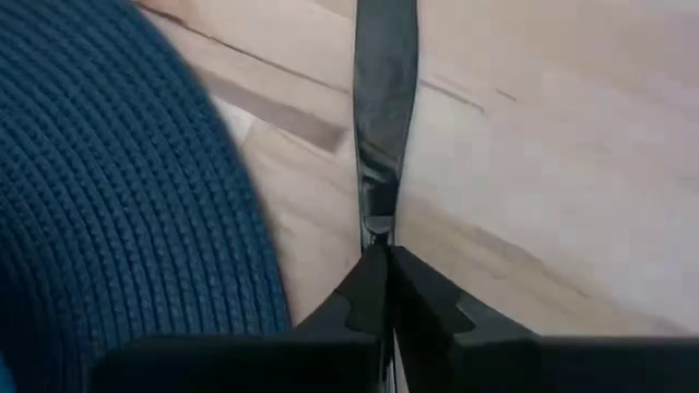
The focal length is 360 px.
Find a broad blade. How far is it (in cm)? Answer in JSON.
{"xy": [379, 86], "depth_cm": 11.6}
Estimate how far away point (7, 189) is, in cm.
12.6
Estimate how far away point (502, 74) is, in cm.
11.3
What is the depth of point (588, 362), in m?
0.035
